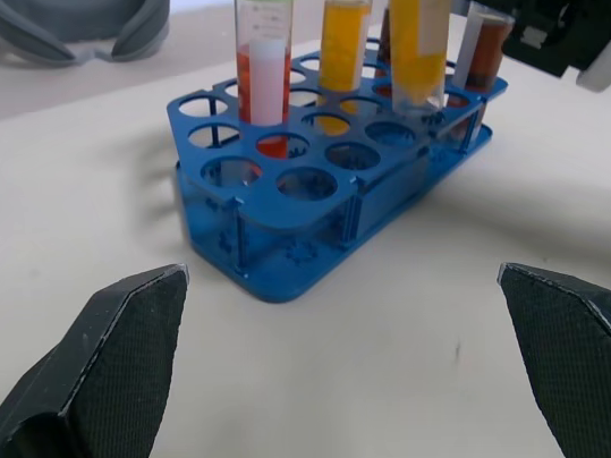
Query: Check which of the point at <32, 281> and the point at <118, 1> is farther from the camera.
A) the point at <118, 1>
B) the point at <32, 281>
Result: A
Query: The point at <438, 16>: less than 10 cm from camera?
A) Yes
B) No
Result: B
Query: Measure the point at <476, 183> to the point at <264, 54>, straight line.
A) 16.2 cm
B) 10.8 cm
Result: A
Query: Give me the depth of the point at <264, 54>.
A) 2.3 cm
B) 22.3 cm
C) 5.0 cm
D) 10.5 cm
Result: B
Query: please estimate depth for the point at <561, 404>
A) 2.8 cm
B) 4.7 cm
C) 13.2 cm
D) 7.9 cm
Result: D
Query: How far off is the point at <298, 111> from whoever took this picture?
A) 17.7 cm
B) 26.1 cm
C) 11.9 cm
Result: B
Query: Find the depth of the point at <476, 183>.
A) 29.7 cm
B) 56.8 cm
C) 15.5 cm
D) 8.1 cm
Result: A
